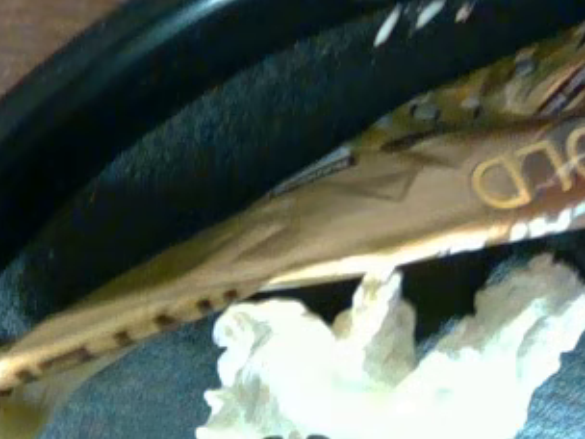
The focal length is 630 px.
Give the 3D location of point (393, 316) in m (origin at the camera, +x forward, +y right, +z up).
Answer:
(0.107, 0.017, -0.017)

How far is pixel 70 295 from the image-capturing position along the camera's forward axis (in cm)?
12.2

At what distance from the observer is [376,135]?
0.102 m

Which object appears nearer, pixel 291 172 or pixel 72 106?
pixel 72 106

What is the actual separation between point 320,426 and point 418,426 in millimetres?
17

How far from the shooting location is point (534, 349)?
0.366 ft

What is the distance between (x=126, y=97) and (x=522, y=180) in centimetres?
6.4

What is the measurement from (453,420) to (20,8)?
109 mm

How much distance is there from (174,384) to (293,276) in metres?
0.056

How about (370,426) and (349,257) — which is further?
(370,426)

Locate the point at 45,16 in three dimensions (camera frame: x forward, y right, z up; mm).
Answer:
(120, -47, 38)

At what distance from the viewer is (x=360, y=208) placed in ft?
0.287

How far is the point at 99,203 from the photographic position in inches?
4.73

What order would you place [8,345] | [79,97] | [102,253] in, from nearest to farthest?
1. [8,345]
2. [79,97]
3. [102,253]

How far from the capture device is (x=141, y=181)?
120mm

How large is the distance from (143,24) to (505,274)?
3.18 inches

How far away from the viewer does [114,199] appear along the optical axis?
120 mm

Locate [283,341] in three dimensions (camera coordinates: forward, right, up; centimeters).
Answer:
(10.6, -0.1, -2.1)

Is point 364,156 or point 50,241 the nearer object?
point 364,156

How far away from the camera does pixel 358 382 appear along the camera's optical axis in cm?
10.4

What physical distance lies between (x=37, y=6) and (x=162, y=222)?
0.047 meters

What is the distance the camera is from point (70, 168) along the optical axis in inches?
4.42

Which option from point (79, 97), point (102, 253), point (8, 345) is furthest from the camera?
point (102, 253)
